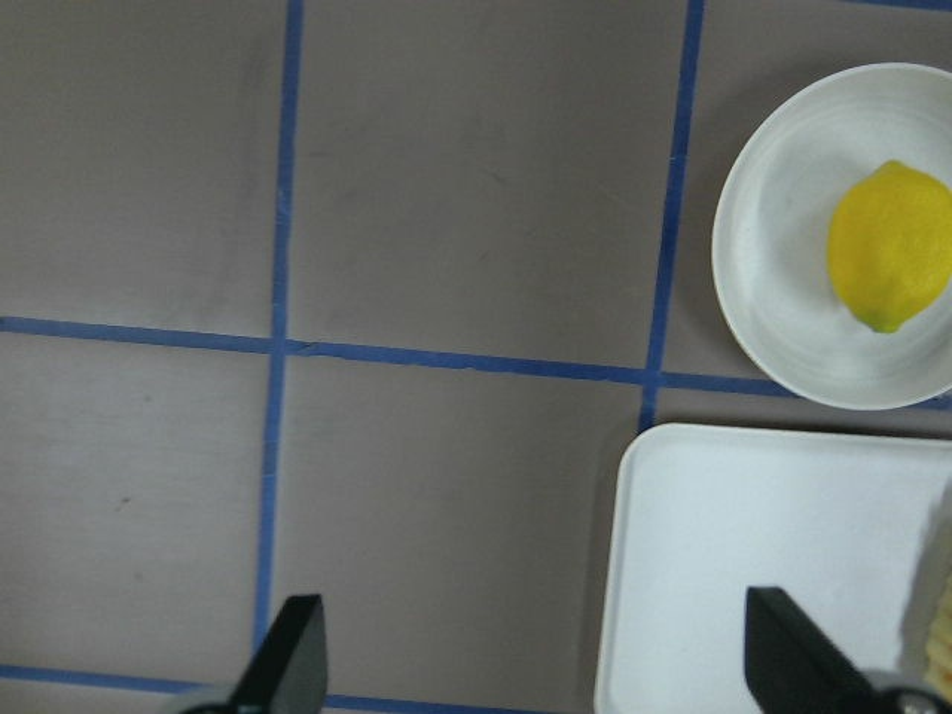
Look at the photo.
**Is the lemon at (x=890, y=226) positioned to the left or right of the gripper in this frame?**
Right

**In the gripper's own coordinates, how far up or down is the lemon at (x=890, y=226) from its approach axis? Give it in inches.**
4 inches up

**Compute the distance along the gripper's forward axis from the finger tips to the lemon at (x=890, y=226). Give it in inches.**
9 inches

